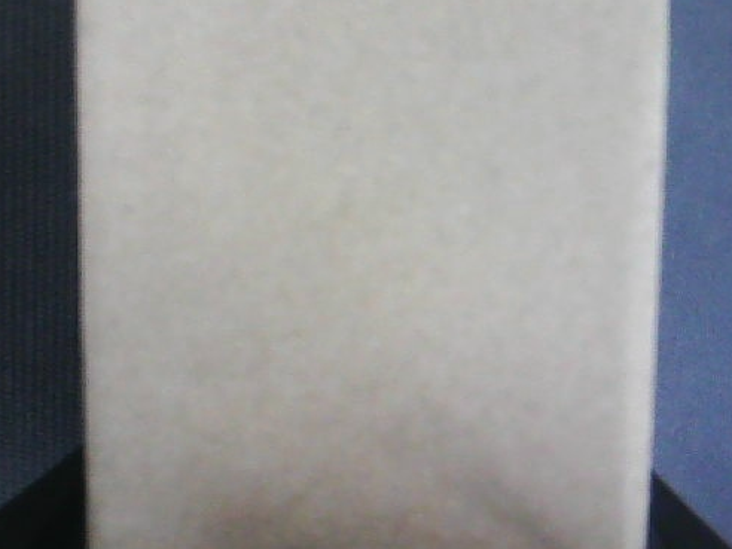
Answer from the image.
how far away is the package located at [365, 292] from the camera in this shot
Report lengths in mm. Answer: 72 millimeters
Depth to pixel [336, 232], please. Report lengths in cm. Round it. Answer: 7 centimeters
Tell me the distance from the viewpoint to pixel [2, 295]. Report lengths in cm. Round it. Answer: 14 centimeters
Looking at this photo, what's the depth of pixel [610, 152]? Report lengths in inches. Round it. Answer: 3 inches
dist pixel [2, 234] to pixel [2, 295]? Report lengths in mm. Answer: 12 millimeters
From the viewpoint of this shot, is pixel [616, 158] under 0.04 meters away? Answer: No
